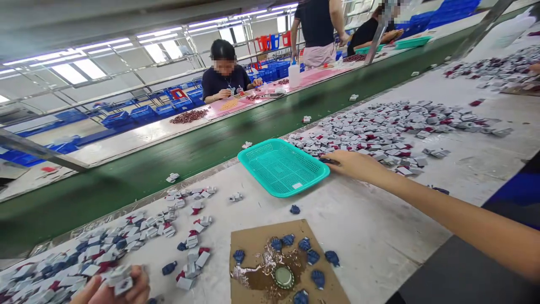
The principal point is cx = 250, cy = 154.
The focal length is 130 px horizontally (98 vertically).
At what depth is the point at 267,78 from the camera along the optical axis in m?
3.649

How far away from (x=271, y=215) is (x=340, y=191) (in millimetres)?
172

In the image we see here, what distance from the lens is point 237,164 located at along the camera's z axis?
17.09 inches

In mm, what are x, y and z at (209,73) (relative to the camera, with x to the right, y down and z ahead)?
(-307, -796, 991)

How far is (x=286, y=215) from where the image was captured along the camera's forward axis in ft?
0.926

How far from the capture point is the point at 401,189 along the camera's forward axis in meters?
0.223

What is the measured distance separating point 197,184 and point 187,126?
546 mm

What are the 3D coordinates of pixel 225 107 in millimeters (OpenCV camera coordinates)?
(-175, -423, 908)

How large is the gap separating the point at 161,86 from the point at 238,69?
206.66 inches

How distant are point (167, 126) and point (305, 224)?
0.983 metres

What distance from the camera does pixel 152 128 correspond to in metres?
0.944

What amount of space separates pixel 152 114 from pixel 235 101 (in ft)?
12.153

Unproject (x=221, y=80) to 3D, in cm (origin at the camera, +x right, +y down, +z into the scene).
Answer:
(-23.9, -77.7, 106.2)

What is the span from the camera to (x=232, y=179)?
1.279 ft

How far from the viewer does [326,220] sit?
259mm

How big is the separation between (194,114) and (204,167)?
2.102 ft

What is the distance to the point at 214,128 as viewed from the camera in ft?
2.391

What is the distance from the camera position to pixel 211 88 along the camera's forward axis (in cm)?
111.9
